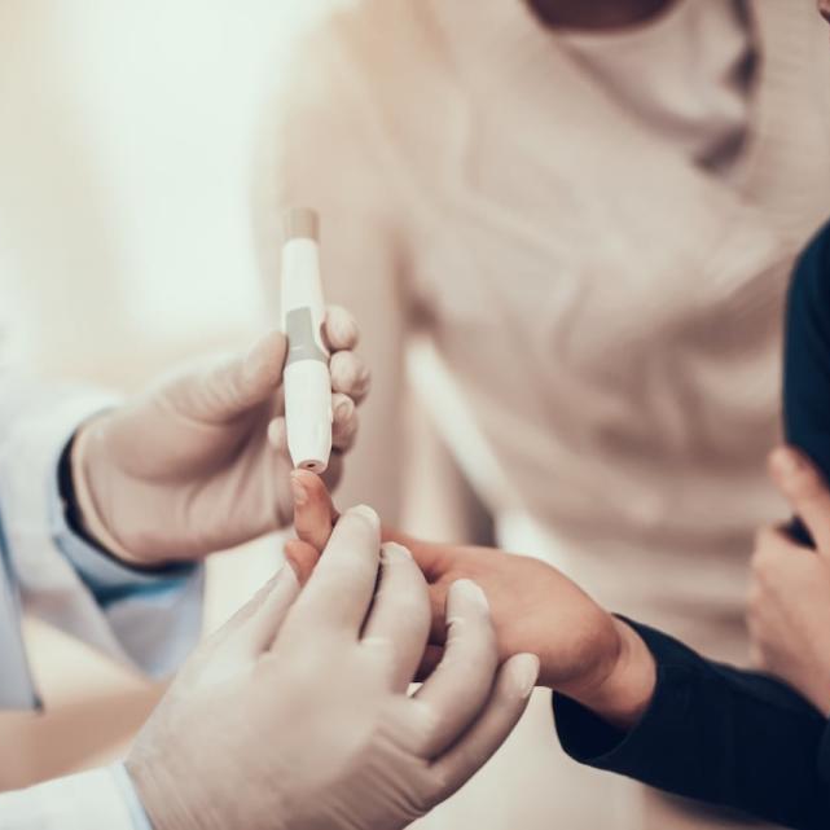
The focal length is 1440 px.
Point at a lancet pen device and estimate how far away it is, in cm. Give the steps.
Pixel: (306, 343)
Opposite edges: (298, 209), (314, 470)
Apparent span = √((314 − 298)² + (470 − 209)²) = 261 px
Actual span ≈ 9.3 cm
Depth = focal length × actual span / apparent span = 1440 × 9.3 / 261 = 51.3 cm
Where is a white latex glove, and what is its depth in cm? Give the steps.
Pixel: (205, 452)
Opposite edges: (86, 527), (360, 359)
Apparent span = √((360 − 86)² + (527 − 359)²) = 321 px
Actual span ≈ 13.5 cm
Depth = focal length × actual span / apparent span = 1440 × 13.5 / 321 = 60.6 cm
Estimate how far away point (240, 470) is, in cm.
60.7
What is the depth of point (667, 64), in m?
0.66
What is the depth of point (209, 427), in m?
0.58
